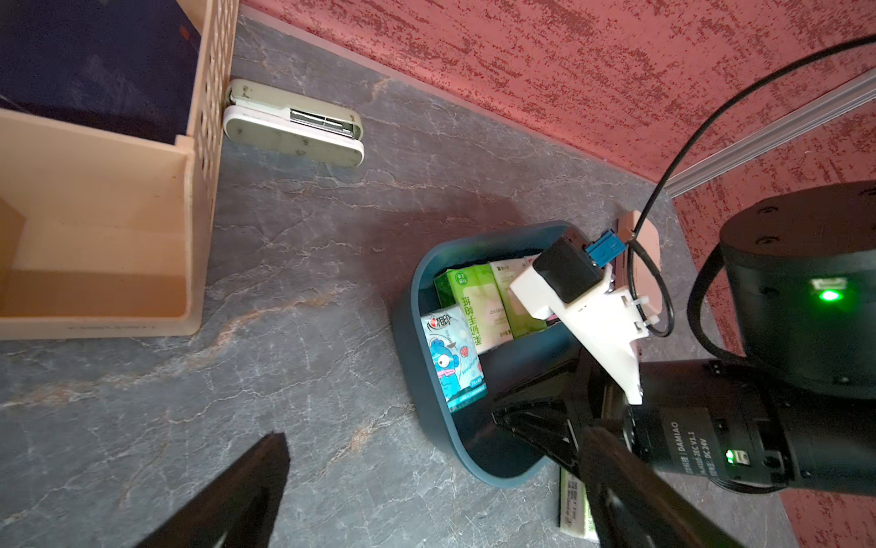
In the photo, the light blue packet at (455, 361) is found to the right of the gripper.
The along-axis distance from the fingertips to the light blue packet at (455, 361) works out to 0.121 meters.
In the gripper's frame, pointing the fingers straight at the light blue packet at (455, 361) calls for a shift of 0.016 meters to the right and 0.078 meters down.
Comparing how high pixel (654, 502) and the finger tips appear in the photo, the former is lower.
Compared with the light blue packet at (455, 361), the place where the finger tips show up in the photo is lower.
